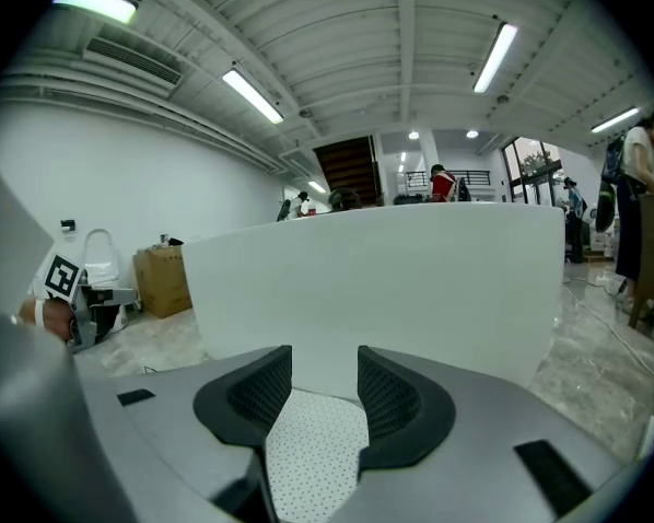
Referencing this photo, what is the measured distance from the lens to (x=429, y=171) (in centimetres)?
235.9

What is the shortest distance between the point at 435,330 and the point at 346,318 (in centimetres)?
22.1

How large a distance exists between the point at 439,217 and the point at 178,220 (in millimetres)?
2853

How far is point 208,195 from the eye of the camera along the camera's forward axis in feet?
7.585

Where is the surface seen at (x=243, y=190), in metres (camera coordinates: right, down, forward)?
(-1.697, -1.442, 3.033)

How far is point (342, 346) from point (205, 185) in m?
3.120

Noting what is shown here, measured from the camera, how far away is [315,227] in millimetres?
389

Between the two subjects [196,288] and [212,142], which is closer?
[196,288]

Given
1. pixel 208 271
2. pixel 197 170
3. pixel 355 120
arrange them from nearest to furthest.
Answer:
pixel 208 271 < pixel 197 170 < pixel 355 120

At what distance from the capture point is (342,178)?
401.1 cm

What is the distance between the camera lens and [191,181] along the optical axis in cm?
201.4

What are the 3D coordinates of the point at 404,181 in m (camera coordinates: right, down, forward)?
(1.871, -1.975, 3.612)

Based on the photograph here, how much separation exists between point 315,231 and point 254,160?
3.729 meters

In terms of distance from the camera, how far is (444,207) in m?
0.293

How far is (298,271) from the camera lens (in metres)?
0.422

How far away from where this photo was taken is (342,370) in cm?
42.7

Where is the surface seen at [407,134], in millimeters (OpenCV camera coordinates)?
(1842, -2966, 3077)

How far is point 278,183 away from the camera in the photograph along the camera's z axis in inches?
162.90

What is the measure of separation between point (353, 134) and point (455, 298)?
3504mm

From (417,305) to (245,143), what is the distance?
3.468m

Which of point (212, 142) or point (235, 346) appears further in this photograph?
point (212, 142)

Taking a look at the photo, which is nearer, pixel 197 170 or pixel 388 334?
pixel 388 334

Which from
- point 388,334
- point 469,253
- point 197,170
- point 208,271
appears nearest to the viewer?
point 469,253
